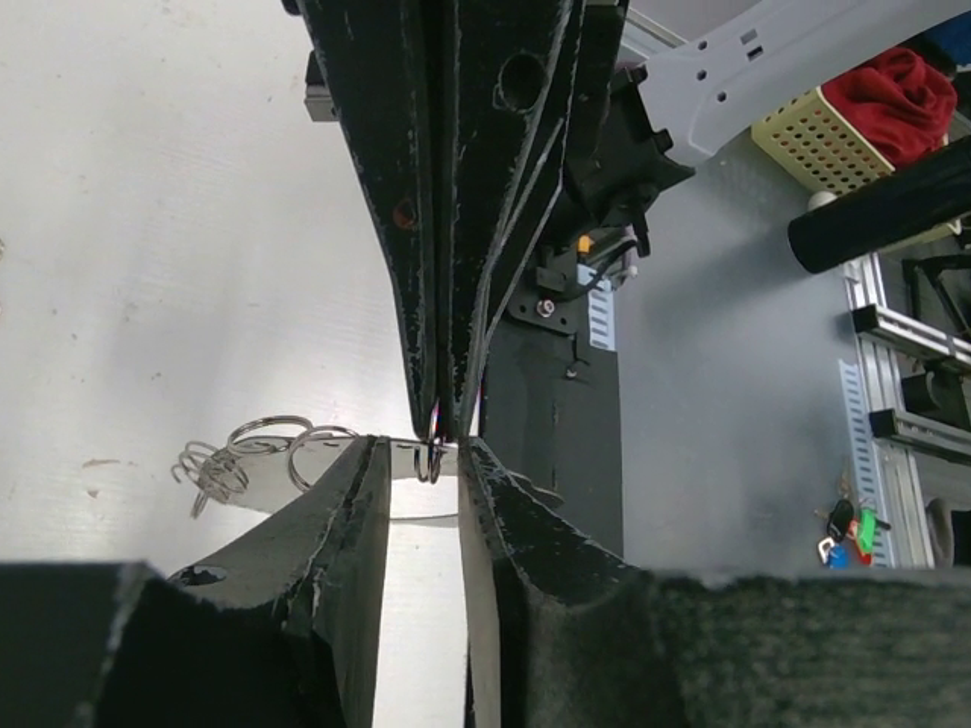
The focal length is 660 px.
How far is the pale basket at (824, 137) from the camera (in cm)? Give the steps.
True size ~ 8.4 cm
Opposite edges: (792, 177), (849, 123)
Size in the image = sqrt((849 - 792)**2 + (177 - 123)**2) = 79 px
Distance from the camera = focal length * true size / size in the image = 660 * 8.4 / 79 = 70.2 cm
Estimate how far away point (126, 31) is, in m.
0.421
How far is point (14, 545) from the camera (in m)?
0.318
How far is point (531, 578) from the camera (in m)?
0.071
